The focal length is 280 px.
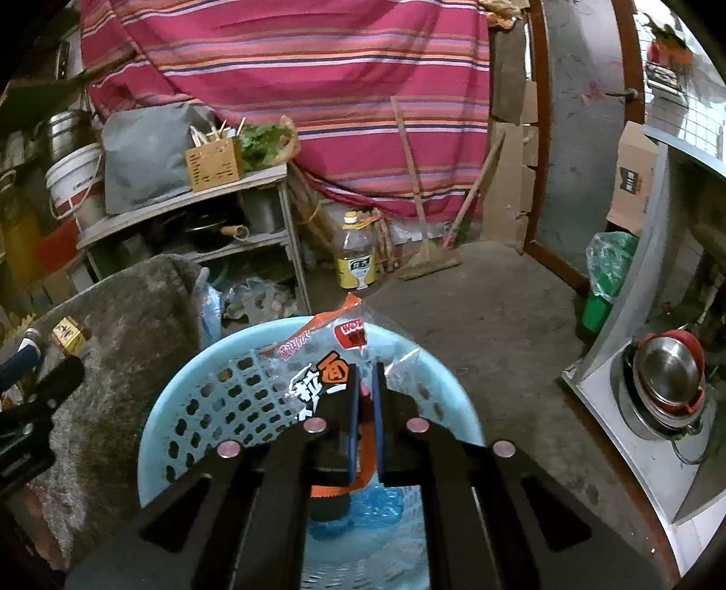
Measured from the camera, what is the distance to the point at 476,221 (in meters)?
1.40

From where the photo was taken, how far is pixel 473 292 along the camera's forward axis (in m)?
1.12

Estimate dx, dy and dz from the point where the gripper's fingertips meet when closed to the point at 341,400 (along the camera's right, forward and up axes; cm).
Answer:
(-0.9, -3.6, 0.0)

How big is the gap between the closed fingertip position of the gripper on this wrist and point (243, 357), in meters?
0.16

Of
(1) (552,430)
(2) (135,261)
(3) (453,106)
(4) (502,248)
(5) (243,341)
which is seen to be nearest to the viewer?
(5) (243,341)

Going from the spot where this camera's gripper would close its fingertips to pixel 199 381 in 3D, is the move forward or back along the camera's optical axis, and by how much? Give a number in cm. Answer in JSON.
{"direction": "forward", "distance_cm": 8.1}

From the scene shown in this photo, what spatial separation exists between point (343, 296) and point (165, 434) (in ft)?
3.14

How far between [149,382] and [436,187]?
1.33 meters

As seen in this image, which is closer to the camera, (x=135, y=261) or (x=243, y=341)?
(x=243, y=341)

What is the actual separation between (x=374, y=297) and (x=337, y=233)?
0.30 metres

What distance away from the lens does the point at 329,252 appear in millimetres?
1105

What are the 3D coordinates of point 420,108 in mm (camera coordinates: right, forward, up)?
(254, 1030, 852)

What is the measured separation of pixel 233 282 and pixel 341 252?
16.78 inches

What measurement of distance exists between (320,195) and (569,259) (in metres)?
1.22

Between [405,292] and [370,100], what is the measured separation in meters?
0.85

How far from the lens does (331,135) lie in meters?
1.01

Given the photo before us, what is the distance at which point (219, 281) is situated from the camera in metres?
0.92

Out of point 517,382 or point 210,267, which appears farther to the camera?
point 210,267

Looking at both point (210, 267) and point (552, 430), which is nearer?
point (552, 430)

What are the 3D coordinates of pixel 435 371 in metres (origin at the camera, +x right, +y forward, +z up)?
(0.054, 0.202, -0.056)

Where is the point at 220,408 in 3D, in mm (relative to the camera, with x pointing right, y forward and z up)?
(-140, 231, -108)

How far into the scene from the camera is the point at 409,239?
4.407 feet

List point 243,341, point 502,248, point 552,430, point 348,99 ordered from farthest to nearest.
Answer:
point 502,248 → point 348,99 → point 552,430 → point 243,341

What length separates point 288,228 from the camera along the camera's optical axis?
2.513 ft

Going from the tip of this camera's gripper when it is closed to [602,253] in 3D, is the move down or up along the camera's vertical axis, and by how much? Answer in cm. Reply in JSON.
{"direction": "up", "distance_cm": 15.9}

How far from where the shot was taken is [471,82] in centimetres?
96.3

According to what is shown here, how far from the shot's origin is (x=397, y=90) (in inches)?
38.57
